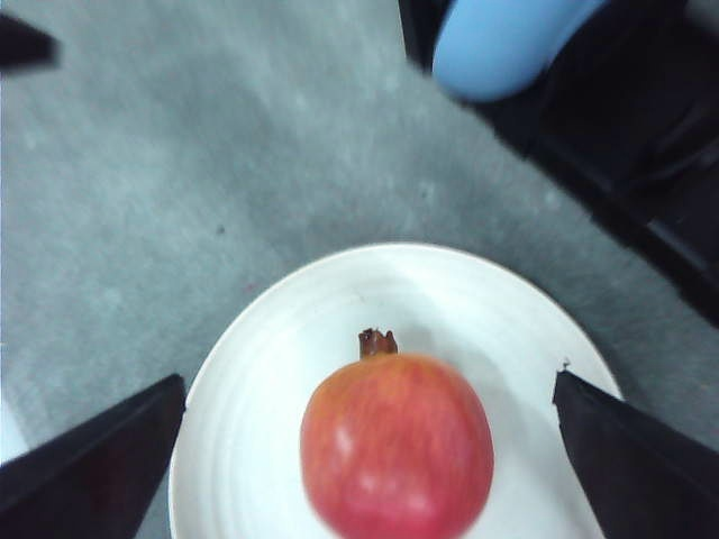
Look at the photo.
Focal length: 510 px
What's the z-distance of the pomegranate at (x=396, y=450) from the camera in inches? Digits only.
6.6
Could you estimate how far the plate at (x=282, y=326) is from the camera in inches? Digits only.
10.1
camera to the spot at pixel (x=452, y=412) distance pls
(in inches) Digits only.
7.0
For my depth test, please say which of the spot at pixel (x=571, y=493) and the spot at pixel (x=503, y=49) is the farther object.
spot at pixel (x=571, y=493)
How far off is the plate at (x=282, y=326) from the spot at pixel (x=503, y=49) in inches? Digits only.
6.3
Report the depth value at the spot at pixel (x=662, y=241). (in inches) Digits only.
9.1
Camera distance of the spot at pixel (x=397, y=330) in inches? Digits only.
10.3
